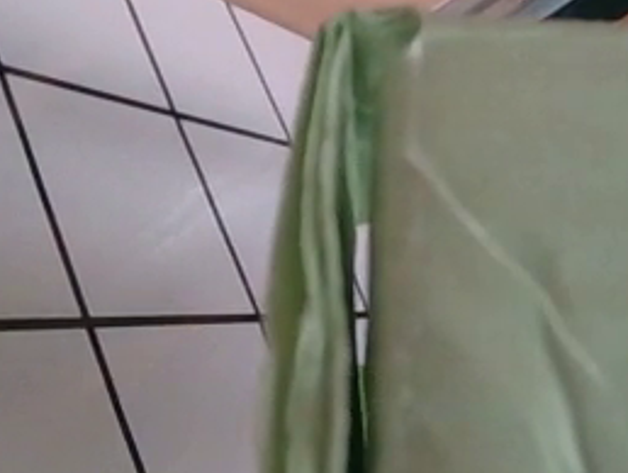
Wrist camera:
Of the spot at pixel (45, 52) and the spot at pixel (212, 28), the one sitting further away is the spot at pixel (212, 28).
The distance between the lens and the spot at pixel (188, 335) is 353 millimeters.
A string stretched from the spot at pixel (103, 193) to the spot at pixel (188, 335) would measure 60 millimeters.
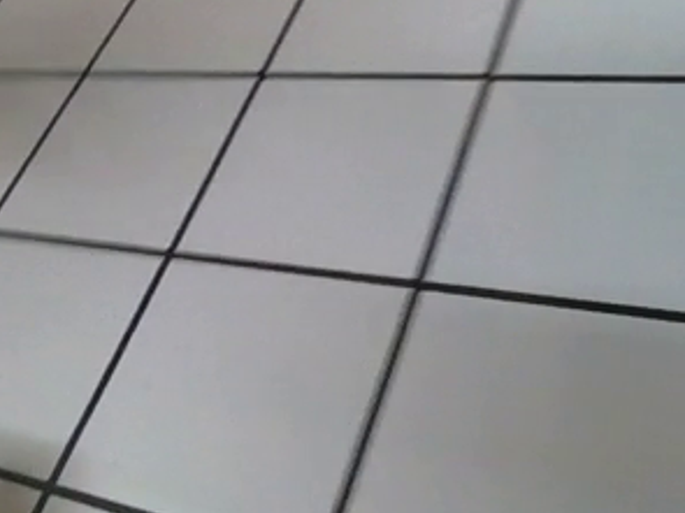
Of the spot at pixel (121, 386) and the spot at pixel (261, 19), the one sitting further away is the spot at pixel (261, 19).
The distance between the lens and the spot at pixel (335, 184) is 350 millimeters.
A string stretched from the spot at pixel (121, 386) to the spot at pixel (604, 237) would measure 169 millimeters.
